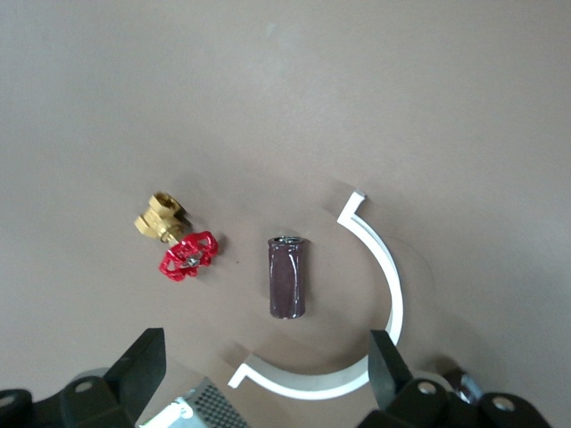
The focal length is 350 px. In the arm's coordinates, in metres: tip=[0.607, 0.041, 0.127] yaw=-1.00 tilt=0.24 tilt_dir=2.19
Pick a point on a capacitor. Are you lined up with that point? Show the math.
Capacitor: at (287, 277)
Spot straight below the gripper: (313, 276)
Error right in the image ~ -0.018 m
Error up in the image ~ 0.004 m
Image right, in the arm's axes = (cos(yaw), sin(yaw)) = (cos(-1.00), sin(-1.00)) = (0.540, -0.841)
Image up, in the arm's axes = (-sin(yaw), cos(yaw)) = (0.841, 0.540)
Move = error right * image right + error up * image up = -0.018 * (0.540, -0.841) + 0.004 * (0.841, 0.540) = (-0.006, 0.017) m
Goal = tip + move = (0.607, 0.041) + (-0.006, 0.017) = (0.601, 0.058) m
Distance to move = sqrt((-0.006)**2 + 0.017**2) = 0.018 m
Lined up (within 0.02 m)? 0.018 < 0.02, so yes
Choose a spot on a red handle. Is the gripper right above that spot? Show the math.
Red handle: at (190, 256)
Spot straight below the gripper: (313, 276)
Error right in the image ~ -0.095 m
Error up in the image ~ 0.021 m
Image right, in the arm's axes = (cos(yaw), sin(yaw)) = (cos(-1.00), sin(-1.00)) = (0.540, -0.841)
Image up, in the arm's axes = (-sin(yaw), cos(yaw)) = (0.841, 0.540)
Move = error right * image right + error up * image up = -0.095 * (0.540, -0.841) + 0.021 * (0.841, 0.540) = (-0.034, 0.091) m
Goal = tip + move = (0.607, 0.041) + (-0.034, 0.091) = (0.573, 0.132) m
Distance to move = sqrt((-0.034)**2 + 0.091**2) = 0.097 m
Lined up (within 0.02 m)? 0.097 >= 0.02, so no
